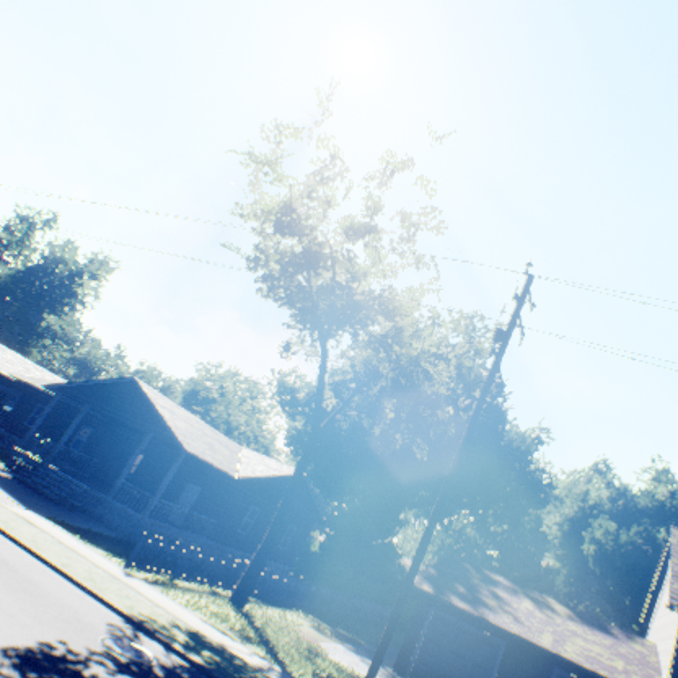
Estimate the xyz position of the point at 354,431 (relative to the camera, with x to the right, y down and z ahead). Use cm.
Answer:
(188, 925, 5123)

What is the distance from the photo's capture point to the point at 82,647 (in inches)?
398

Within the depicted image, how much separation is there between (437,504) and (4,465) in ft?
89.3

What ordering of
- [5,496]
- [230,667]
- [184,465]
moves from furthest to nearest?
[184,465] > [5,496] > [230,667]

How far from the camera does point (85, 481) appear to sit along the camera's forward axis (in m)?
29.9

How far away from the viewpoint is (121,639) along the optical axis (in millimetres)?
11461

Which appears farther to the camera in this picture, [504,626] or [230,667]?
[504,626]

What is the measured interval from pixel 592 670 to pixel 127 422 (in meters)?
23.9

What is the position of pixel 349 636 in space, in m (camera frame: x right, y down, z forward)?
(0.70, 15.06, 25.95)

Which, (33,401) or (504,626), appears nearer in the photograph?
(504,626)

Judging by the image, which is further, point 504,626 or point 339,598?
point 339,598

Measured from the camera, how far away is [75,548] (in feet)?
57.6

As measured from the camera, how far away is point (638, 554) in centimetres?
4506

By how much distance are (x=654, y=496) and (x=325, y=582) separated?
1508 inches

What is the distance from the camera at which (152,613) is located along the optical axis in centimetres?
1397

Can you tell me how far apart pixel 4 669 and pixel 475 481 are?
164 ft

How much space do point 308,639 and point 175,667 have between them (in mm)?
10722

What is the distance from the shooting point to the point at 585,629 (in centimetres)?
2189

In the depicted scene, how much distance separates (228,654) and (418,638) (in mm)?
11965

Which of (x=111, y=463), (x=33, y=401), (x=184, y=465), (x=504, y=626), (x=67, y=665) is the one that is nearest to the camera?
(x=67, y=665)

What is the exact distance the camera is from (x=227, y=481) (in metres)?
30.0

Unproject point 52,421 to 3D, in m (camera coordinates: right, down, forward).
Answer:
(-18.82, 5.71, 37.75)

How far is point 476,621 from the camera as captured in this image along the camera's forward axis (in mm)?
21550
